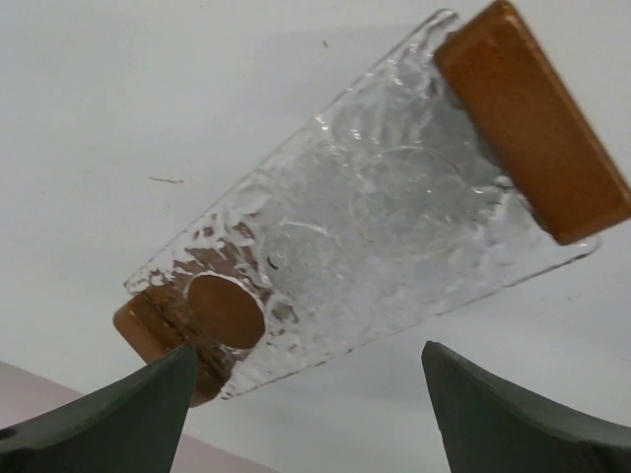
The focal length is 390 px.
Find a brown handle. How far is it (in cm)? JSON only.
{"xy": [532, 118], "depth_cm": 8.3}
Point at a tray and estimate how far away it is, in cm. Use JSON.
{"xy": [375, 218], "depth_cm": 12.0}
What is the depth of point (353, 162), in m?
0.114
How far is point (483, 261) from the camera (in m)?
0.113
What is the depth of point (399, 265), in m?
0.124
